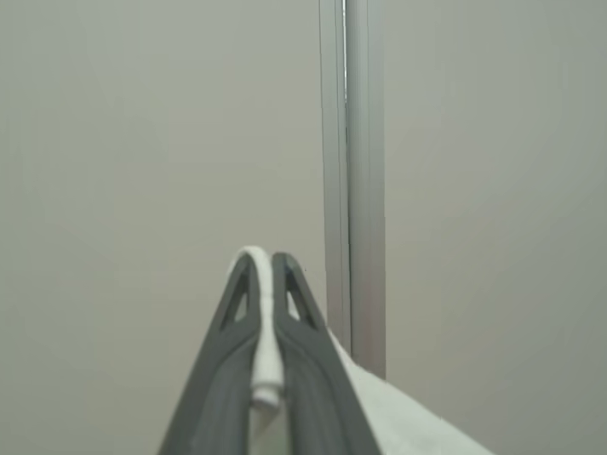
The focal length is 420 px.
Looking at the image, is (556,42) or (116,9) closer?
(116,9)

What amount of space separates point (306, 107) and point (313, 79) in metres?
0.03

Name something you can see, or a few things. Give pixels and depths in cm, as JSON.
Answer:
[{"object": "metal post", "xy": [353, 158], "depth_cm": 44.7}]

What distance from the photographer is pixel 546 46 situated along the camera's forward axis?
510 mm

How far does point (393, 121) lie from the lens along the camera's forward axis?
0.45 metres

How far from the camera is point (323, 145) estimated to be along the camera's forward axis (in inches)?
16.85

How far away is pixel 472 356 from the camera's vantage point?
482 millimetres

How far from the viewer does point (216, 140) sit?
0.39m

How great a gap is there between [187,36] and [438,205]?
0.31 m

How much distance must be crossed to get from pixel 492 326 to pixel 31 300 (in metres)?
0.47

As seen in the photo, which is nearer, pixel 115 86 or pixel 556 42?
pixel 115 86

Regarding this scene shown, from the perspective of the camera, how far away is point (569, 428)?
21.14 inches

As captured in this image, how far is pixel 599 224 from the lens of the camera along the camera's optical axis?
54.9cm

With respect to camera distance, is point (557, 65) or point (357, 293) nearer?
point (357, 293)

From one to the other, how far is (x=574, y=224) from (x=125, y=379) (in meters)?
0.54

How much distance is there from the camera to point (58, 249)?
13.09 inches

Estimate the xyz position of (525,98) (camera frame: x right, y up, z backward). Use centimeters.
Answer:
(26.1, 15.2, -50.3)

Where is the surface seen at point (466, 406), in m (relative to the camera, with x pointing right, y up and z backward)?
(0.188, -0.207, -0.480)
